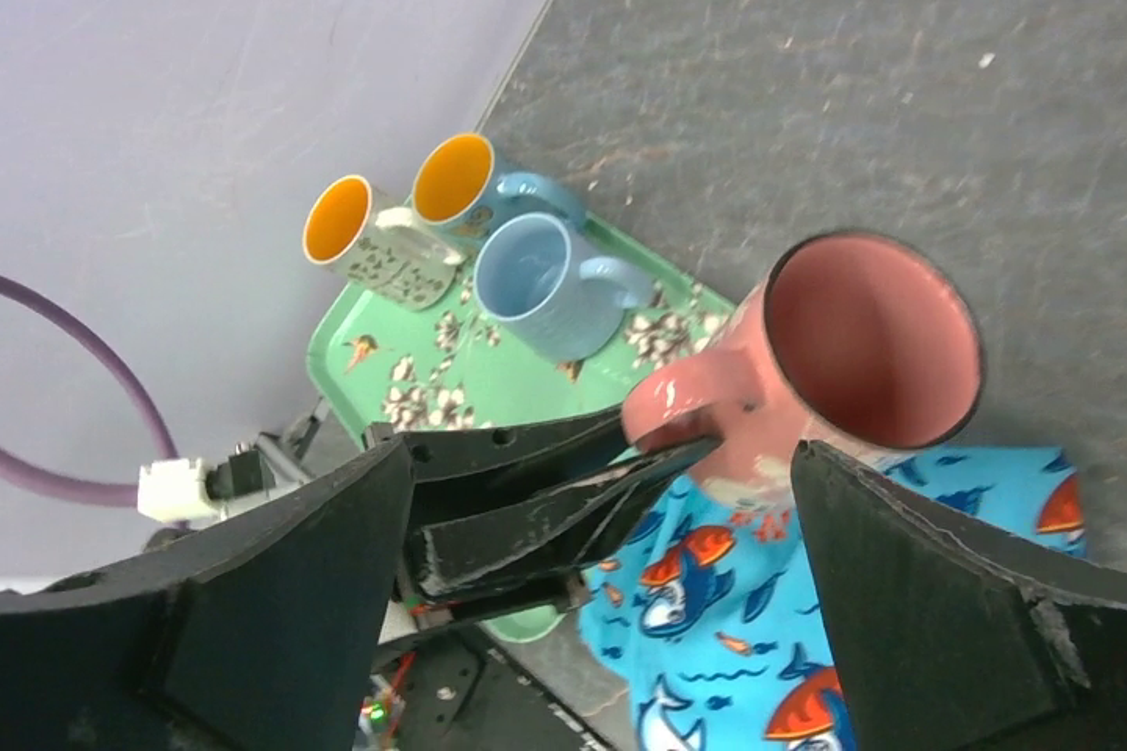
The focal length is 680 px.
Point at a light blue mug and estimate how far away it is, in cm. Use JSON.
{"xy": [558, 290], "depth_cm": 49.2}
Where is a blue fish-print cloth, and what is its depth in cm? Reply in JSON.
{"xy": [700, 621], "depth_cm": 43.2}
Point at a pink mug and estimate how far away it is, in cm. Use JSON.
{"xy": [838, 363], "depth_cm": 29.3}
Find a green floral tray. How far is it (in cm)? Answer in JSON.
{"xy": [423, 371], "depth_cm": 65.7}
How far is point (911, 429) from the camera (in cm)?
25.1
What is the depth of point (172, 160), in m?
0.597
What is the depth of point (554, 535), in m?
0.247
